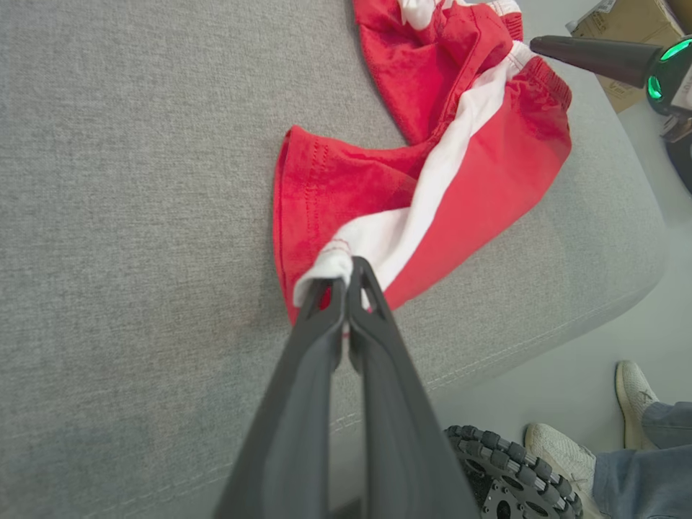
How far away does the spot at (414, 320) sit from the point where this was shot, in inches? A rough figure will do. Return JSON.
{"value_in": 8}
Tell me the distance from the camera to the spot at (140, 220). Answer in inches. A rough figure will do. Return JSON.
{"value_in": 5}
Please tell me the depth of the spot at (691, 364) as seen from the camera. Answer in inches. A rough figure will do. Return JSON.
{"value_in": 43}
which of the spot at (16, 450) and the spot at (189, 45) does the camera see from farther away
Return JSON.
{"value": "spot at (189, 45)"}
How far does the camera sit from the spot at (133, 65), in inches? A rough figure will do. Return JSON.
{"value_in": 6}
